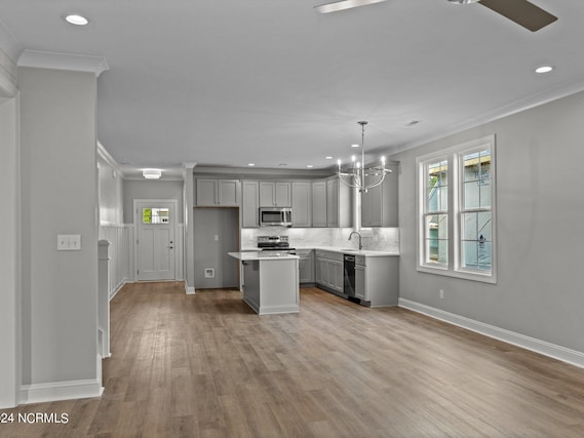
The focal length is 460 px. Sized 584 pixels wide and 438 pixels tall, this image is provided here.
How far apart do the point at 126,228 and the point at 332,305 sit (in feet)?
19.2

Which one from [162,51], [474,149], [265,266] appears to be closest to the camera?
[162,51]

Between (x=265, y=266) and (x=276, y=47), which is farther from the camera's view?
(x=265, y=266)

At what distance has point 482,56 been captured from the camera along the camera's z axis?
11.6 ft

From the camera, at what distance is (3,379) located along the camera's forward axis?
3.36 meters

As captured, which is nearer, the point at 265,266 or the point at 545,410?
the point at 545,410

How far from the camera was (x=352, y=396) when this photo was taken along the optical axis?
11.5 feet

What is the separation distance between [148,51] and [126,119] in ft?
7.31

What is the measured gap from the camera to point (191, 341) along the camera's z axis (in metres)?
5.31

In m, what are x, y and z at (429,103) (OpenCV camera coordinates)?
(1.44, -1.21, 4.81)

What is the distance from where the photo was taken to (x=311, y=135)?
6.50m

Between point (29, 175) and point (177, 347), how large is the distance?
7.88ft

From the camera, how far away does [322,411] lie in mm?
3220

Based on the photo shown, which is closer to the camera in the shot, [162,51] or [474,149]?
[162,51]

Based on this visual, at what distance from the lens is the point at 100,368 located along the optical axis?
3748mm

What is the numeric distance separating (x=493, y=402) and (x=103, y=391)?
296 cm

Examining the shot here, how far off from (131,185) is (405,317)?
7516 millimetres

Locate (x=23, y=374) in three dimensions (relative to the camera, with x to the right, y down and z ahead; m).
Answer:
(-1.98, 1.15, 3.47)

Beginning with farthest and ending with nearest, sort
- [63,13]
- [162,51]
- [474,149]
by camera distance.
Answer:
1. [474,149]
2. [162,51]
3. [63,13]

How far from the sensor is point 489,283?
5.30 m

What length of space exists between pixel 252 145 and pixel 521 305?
14.3 feet

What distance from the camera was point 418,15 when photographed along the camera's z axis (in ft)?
9.34

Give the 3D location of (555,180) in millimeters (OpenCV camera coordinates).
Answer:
(2551, -377, 4403)
